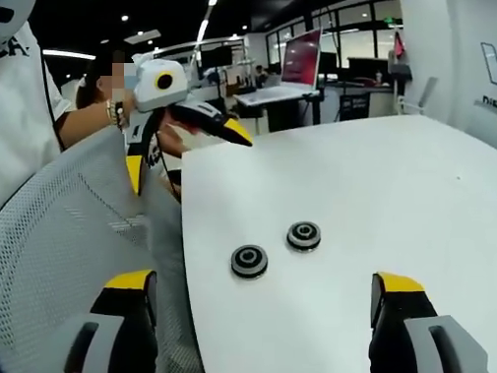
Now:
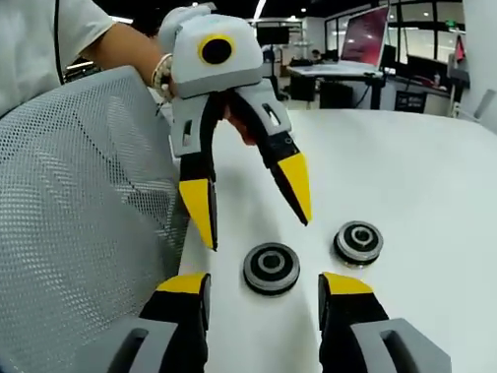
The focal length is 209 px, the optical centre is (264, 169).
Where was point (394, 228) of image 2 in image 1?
[331, 221]
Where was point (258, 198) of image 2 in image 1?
[228, 216]
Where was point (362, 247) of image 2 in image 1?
[306, 237]
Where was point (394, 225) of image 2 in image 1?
[331, 219]
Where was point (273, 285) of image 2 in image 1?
[252, 270]
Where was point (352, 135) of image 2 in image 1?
[295, 153]
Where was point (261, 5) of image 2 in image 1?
[203, 27]
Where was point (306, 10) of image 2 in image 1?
[247, 27]
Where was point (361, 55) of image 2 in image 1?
[300, 76]
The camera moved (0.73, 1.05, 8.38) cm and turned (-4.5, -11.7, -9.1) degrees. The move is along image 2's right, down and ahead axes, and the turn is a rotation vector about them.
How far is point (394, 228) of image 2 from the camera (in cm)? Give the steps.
Same point in image 1: (331, 221)
Lens distortion: too large to triangulate
Depth ≈ 17.5 cm
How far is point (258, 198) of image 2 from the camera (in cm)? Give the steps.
Same point in image 1: (228, 216)
Lens distortion: small
Corrected for the turn = (228, 216) rotated by (4.5, 11.7, 9.1) degrees = (266, 196)
Shift in x = 266 − 258 = 8 px, too small to triangulate
Depth ≈ 23.2 cm
